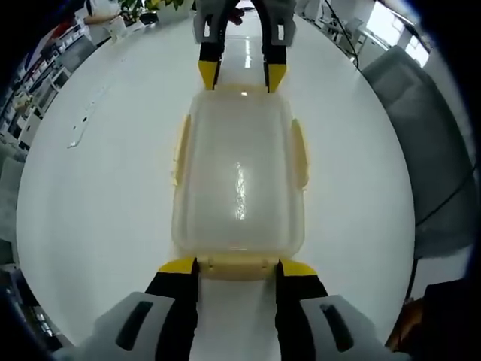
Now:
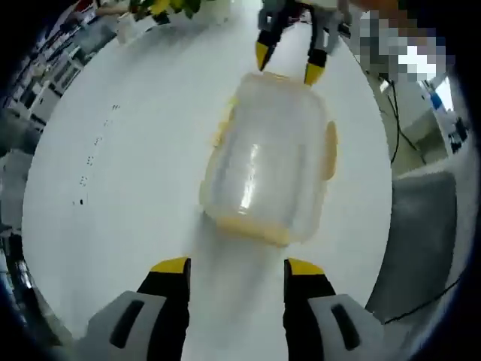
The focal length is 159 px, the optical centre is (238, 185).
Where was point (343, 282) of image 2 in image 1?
[361, 115]
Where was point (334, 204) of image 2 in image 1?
[308, 63]
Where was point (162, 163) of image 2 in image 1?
[164, 67]
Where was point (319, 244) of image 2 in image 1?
[313, 81]
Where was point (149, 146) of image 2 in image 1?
[150, 66]
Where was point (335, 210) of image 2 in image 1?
[312, 66]
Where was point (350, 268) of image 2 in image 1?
[358, 105]
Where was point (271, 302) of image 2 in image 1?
[303, 124]
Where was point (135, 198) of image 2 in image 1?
[141, 90]
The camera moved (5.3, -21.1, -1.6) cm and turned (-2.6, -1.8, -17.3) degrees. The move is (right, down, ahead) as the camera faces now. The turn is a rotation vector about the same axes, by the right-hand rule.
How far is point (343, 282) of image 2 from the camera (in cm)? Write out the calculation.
In image 1: (361, 115)
Lens distortion: too large to triangulate
Depth by eye ≈ 18.0 cm
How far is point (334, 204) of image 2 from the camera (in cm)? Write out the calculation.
In image 1: (308, 63)
Lens distortion: too large to triangulate
Depth by eye ≈ 20.6 cm
